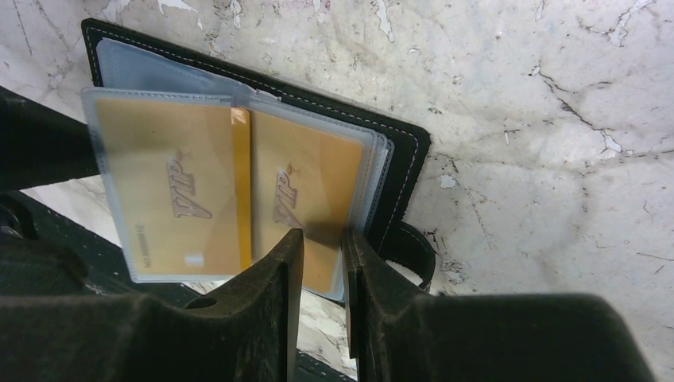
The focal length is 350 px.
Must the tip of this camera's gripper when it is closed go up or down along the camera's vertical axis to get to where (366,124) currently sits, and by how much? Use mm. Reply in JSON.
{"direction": "up", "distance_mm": 43}

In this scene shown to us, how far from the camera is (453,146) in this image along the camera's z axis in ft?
0.399

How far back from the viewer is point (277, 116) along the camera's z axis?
131mm

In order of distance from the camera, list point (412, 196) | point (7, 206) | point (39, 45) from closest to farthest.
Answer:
1. point (412, 196)
2. point (39, 45)
3. point (7, 206)

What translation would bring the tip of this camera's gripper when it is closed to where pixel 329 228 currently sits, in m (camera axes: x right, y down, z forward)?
(0.002, -0.003, 0.000)

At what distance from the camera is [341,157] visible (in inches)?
5.13

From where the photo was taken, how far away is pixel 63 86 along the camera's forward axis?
7.21 inches

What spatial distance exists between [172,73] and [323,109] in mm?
67

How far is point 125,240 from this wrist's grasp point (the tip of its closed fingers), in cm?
8.8

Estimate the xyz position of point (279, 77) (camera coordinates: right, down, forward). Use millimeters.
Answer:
(-23, -45, 134)

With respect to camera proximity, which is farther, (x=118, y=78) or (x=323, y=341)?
(x=323, y=341)

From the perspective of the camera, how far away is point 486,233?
133 millimetres

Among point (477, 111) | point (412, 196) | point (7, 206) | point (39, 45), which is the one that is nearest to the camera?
point (477, 111)

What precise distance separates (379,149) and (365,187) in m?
0.017

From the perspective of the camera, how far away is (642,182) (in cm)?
10.5

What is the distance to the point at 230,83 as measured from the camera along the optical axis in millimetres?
136

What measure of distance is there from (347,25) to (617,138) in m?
0.091

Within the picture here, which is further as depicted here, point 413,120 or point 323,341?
point 323,341

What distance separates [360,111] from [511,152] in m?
0.054

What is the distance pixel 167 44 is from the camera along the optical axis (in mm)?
142

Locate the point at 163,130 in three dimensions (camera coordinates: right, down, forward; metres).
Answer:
(-0.066, -0.023, 0.129)

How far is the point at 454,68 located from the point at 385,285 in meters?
0.072

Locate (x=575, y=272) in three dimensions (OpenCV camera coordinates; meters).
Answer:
(0.088, 0.029, 0.127)

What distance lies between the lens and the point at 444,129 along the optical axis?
12.0 centimetres

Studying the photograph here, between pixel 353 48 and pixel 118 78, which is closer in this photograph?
pixel 353 48

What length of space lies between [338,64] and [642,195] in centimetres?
10.7

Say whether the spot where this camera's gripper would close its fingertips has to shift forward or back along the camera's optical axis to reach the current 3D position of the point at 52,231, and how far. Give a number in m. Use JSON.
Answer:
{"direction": "forward", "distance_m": 0.124}
